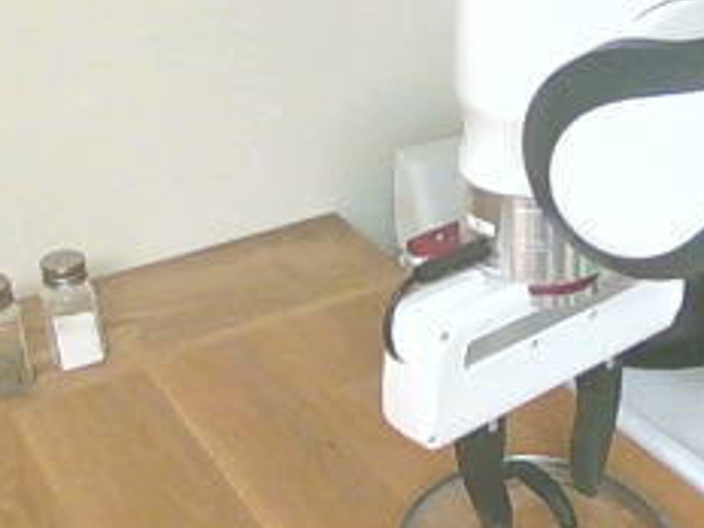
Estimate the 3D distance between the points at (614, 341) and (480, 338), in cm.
10.4
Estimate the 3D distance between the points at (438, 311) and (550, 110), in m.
0.15
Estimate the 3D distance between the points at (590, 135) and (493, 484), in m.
0.26
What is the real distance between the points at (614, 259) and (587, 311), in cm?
17.6
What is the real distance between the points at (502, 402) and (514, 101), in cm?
16.3
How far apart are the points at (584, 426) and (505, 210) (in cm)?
18.6
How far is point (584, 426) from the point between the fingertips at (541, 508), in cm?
5.4
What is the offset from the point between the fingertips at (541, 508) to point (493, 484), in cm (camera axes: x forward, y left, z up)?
-5.4, 3.1, 2.7
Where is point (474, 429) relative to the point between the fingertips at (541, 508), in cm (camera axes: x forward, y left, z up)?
-7.6, 4.2, 6.1
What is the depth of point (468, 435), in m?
0.64
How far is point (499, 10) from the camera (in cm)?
56.0
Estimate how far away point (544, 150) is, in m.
0.48
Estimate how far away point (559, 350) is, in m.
0.65
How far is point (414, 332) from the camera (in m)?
0.59
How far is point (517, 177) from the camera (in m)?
0.59
